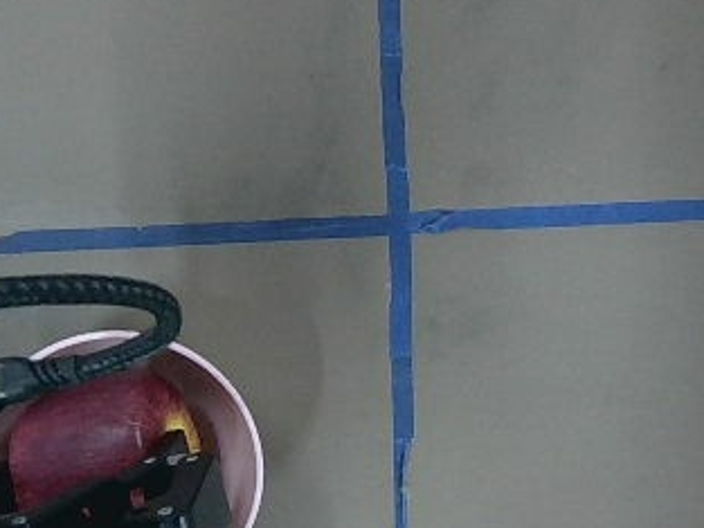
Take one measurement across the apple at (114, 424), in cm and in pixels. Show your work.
Real size ≈ 7.4 cm
Edge pixels: (9, 463), (182, 400)
Size in the image = √((182 − 9)² + (463 − 400)²) = 184 px
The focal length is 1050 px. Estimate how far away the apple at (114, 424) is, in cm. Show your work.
Distance from the camera = focal length × real size / size in the image = 1050 × 7.4 / 184 = 42.2 cm
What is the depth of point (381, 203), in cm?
47.1
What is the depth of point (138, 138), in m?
0.461
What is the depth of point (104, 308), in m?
0.471
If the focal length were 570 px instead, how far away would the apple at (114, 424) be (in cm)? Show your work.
Distance from the camera = focal length × real size / size in the image = 570 × 7.4 / 184 = 22.9 cm
